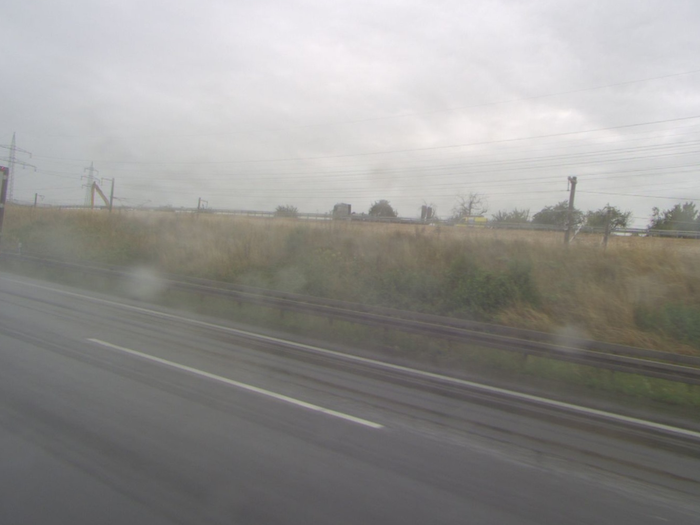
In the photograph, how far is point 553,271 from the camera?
17.6m

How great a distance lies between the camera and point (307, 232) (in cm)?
2599

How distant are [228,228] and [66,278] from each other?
32.1 ft

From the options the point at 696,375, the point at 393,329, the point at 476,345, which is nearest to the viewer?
the point at 696,375

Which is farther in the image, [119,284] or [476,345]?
[119,284]

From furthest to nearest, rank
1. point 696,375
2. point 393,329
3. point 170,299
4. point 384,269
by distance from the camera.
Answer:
point 384,269, point 170,299, point 393,329, point 696,375

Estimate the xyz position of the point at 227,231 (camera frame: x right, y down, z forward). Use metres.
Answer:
(-6.70, -1.62, 30.06)

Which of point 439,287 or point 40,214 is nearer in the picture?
point 439,287

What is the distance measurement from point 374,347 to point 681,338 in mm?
8139

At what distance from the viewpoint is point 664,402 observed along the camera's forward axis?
370 inches

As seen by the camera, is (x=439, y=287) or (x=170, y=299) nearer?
(x=439, y=287)

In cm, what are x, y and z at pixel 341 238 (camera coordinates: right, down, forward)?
(-38, -105, 2442)

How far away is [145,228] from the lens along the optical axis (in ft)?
112

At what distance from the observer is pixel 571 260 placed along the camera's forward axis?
712 inches

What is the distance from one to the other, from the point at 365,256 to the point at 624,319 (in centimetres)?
1059

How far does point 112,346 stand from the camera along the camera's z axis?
866 cm

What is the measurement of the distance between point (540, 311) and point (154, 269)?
60.1ft

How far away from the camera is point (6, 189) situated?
68.8 feet

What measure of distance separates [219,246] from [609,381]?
68.5 feet

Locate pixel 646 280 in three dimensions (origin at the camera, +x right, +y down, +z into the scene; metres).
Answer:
(9.33, 0.53, 15.42)

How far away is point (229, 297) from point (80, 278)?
30.7 feet

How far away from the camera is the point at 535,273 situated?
58.7 feet

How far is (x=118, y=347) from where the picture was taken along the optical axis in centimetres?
856
